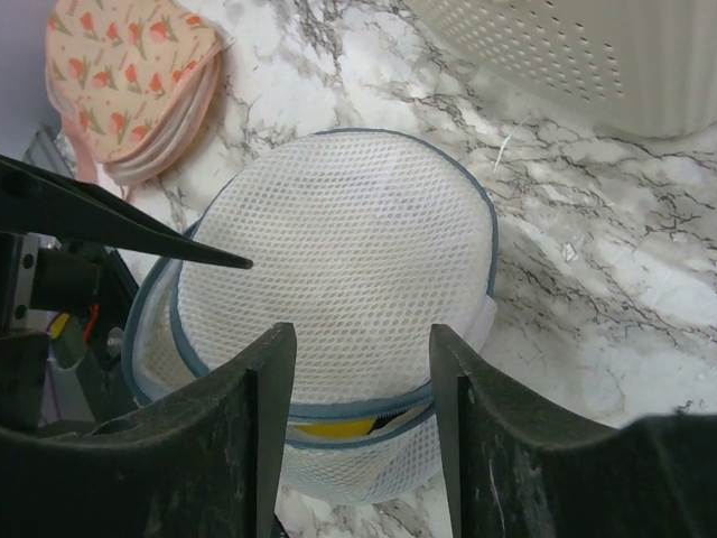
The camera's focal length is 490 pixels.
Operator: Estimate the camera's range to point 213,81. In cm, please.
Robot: 45.9 cm
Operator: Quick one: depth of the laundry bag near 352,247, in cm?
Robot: 24.1 cm
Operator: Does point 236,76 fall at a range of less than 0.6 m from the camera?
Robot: Yep
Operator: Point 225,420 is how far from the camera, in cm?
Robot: 8.4 cm
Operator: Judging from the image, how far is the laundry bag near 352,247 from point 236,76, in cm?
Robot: 30.8 cm
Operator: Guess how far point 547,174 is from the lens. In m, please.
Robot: 0.290 m
